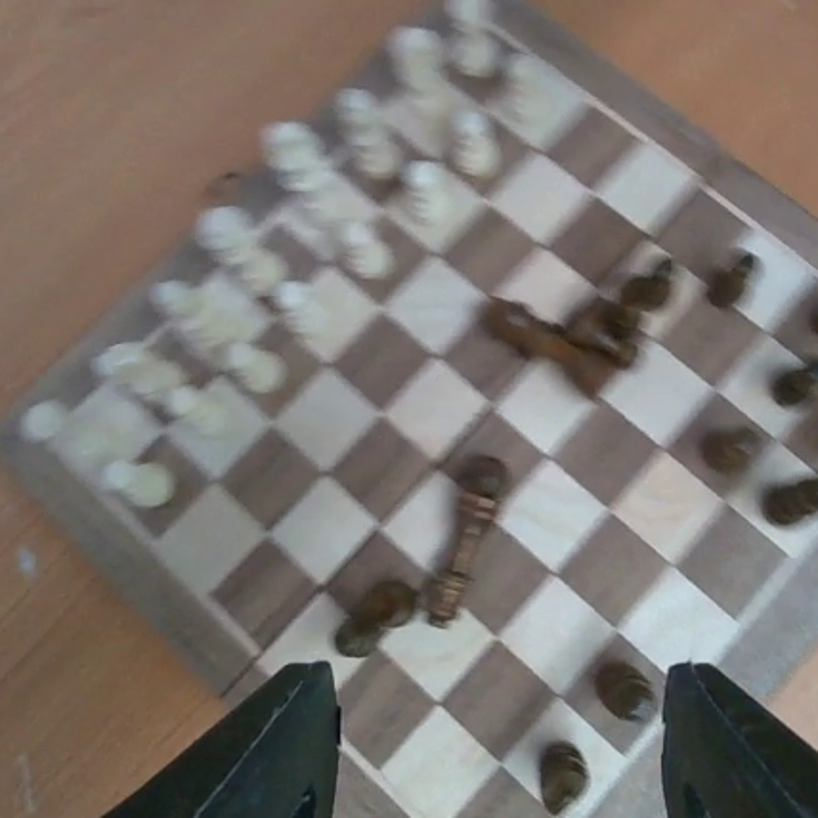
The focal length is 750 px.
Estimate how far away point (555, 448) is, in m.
0.28
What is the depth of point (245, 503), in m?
0.28
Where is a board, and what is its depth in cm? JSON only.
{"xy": [641, 559], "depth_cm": 27.0}
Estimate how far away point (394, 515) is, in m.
0.28
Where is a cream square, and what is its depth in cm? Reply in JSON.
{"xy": [555, 631], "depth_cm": 26.6}
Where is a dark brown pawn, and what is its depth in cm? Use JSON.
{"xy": [564, 769], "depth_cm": 22.5}
